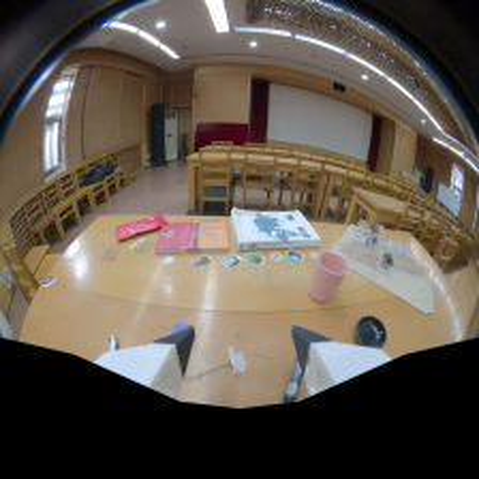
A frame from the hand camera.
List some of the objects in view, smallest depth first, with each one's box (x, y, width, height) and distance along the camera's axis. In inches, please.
1. white flower: [229, 346, 19, 28], 11.4 in
2. pink cup: [308, 252, 41, 50], 16.5 in
3. small sticker: [101, 248, 17, 13], 19.7 in
4. small sticker: [192, 257, 22, 10], 20.3 in
5. small sticker: [222, 254, 20, 13], 20.6 in
6. small sticker: [244, 252, 21, 15], 21.1 in
7. small sticker: [287, 250, 17, 13], 22.1 in
8. red and orange book: [154, 220, 75, 32], 23.8 in
9. white book: [231, 207, 90, 43], 24.1 in
10. red packet: [115, 214, 54, 28], 24.3 in
11. wooden chair: [199, 148, 32, 66], 83.0 in
12. wooden chair: [242, 152, 34, 58], 94.9 in
13. wooden chair: [278, 158, 45, 52], 96.2 in

